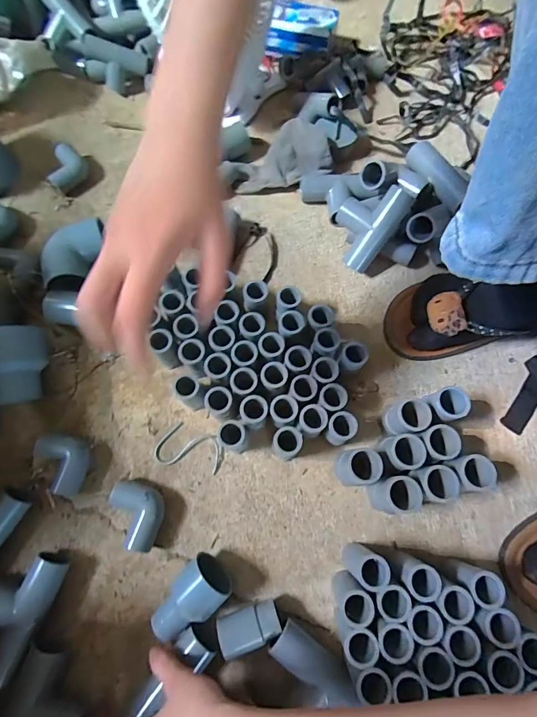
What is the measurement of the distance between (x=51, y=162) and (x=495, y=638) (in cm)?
78.5

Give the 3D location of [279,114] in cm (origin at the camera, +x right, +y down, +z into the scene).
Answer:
(1.8, -37.9, 56.9)

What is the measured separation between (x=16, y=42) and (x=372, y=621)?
0.835 metres

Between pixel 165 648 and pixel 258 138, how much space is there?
0.642 meters

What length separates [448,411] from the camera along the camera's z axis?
0.371m

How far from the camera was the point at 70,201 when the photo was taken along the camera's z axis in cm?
52.5

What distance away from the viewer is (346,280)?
1.580 feet

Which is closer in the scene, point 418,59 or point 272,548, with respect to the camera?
point 272,548

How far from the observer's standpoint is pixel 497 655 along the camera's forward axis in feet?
0.973

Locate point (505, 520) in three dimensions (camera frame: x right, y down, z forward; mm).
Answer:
(251, 172, 388)

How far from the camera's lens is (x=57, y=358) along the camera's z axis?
445 mm

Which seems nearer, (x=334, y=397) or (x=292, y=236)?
(x=334, y=397)

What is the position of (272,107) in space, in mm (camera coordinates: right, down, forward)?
(6, -391, 570)

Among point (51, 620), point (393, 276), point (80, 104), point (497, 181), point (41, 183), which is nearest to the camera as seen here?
point (497, 181)

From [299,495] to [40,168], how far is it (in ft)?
1.969

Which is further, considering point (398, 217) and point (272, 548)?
point (398, 217)

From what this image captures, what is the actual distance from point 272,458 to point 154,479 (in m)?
0.131

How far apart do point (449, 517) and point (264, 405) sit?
0.757 feet

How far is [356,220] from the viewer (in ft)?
1.457

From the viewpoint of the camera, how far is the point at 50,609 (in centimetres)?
36.0

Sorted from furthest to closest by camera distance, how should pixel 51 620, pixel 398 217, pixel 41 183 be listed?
pixel 41 183, pixel 398 217, pixel 51 620

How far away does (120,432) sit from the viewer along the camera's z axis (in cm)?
41.7

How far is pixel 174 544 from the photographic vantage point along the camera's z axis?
1.257 ft
